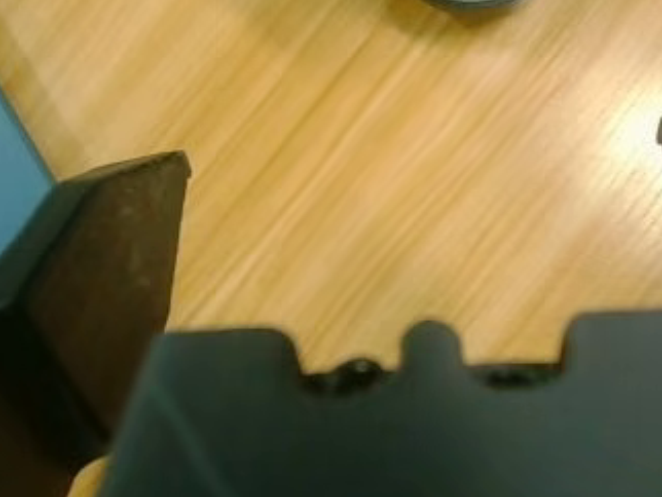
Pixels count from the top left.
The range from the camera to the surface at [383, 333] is 8.9 inches.
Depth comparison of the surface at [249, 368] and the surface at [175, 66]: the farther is the surface at [175, 66].
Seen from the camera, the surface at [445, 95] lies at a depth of 8.9 inches.
